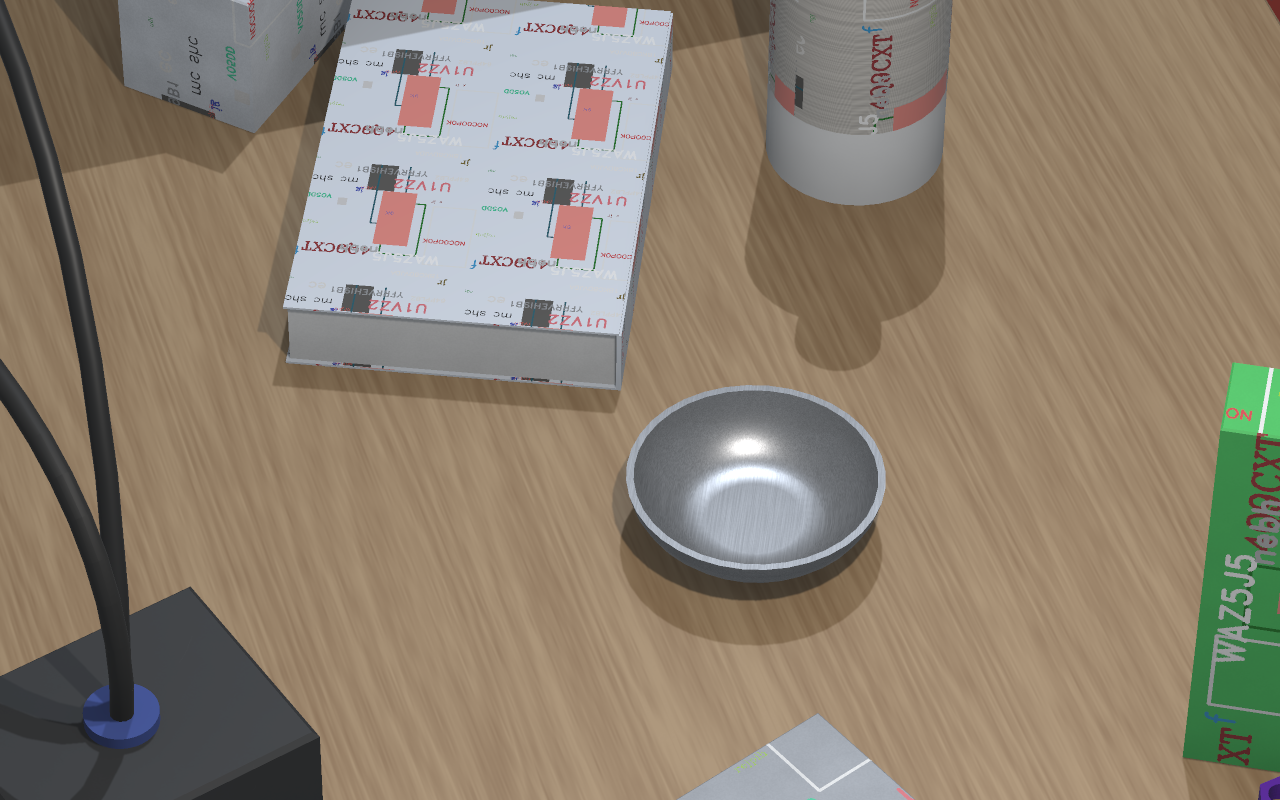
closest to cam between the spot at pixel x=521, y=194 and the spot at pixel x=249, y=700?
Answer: The closer one is the spot at pixel x=249, y=700.
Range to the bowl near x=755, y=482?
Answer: That's 2.21 meters.
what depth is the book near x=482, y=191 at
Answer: 2.30 meters from the camera.
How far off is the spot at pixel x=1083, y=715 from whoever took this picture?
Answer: It's about 2.13 meters away.
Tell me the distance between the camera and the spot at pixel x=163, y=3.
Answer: I'd say 2.34 meters.
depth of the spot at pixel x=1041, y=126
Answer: Looks like 2.38 meters.
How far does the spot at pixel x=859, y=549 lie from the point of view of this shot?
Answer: It's about 2.19 meters away.
